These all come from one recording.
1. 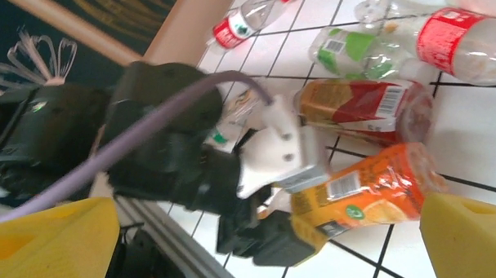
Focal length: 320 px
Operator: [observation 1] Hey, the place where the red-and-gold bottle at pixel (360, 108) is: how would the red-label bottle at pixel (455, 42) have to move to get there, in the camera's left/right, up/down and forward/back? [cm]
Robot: 7.9 left, 6.2 down, 3.3 forward
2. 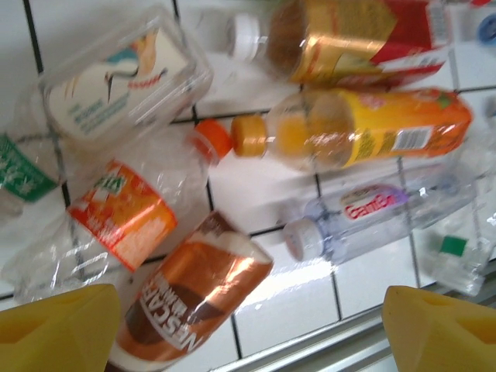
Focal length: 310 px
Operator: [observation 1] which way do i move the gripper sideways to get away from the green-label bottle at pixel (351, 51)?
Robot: left
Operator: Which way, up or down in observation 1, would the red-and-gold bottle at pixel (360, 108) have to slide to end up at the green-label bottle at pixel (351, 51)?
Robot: up
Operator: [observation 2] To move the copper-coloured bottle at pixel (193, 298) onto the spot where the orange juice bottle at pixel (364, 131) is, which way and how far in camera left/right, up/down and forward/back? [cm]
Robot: 11.6 right, 10.5 up, 4.2 forward
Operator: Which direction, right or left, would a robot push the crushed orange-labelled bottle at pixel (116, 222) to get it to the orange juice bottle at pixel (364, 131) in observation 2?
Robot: right
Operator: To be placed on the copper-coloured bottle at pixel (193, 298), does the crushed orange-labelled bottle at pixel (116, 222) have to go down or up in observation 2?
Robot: down
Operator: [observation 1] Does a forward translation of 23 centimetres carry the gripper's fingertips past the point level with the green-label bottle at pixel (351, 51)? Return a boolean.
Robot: False
